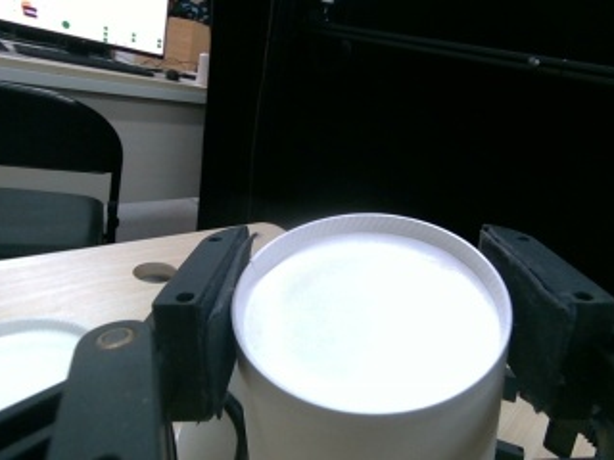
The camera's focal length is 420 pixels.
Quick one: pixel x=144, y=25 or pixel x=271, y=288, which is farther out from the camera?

pixel x=144, y=25

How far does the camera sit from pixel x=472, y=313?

0.078 m

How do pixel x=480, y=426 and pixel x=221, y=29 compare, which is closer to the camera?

pixel x=480, y=426

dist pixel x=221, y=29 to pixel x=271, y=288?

1.434 m

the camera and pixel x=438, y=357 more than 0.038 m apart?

yes

